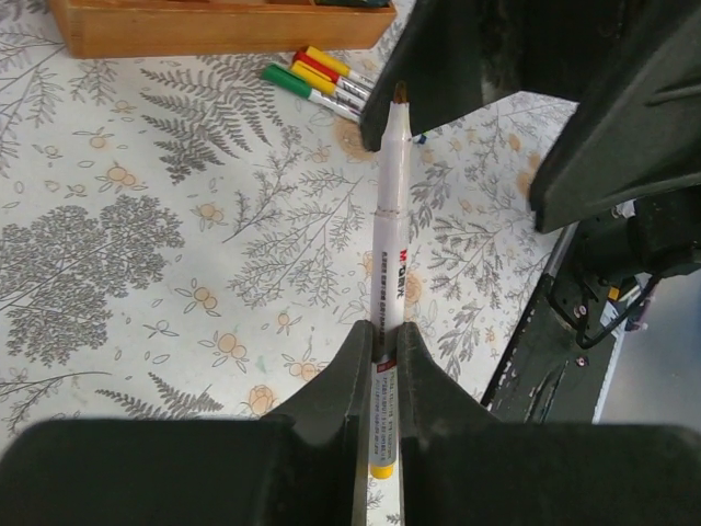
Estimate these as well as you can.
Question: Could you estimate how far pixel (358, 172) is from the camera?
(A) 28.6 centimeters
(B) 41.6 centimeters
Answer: B

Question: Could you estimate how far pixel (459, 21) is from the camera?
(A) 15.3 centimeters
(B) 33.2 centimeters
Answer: A

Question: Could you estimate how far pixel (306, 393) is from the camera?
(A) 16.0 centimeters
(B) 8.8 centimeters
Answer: B

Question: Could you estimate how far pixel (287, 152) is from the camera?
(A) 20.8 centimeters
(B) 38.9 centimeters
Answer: B

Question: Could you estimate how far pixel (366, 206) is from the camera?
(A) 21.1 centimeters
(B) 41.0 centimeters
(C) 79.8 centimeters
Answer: B

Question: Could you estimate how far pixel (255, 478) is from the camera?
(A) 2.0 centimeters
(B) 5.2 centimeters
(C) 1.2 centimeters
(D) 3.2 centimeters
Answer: D

